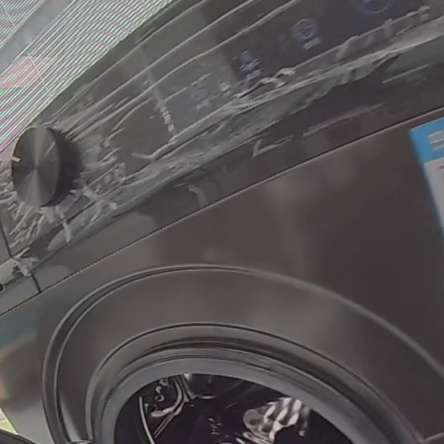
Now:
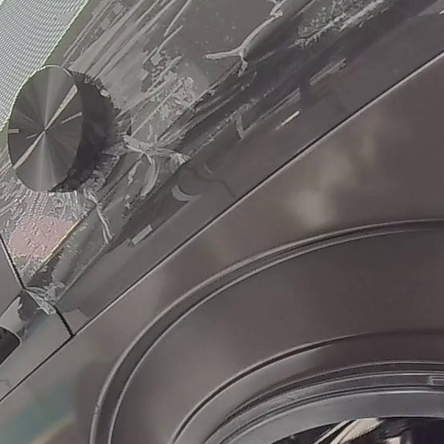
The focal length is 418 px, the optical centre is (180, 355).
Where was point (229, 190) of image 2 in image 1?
[140, 229]
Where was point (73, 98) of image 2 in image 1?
[53, 147]
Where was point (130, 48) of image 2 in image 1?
[93, 130]
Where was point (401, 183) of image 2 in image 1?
[233, 247]
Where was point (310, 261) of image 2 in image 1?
[182, 278]
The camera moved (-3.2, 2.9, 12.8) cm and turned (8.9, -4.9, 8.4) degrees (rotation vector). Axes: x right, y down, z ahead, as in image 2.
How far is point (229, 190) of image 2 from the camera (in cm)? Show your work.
Same point in image 1: (140, 229)
Lens distortion: too large to triangulate
Estimated depth ≈ 16.4 cm
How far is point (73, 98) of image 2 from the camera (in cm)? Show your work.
Same point in image 1: (53, 147)
Lens distortion: too large to triangulate
Estimated depth ≈ 16.5 cm
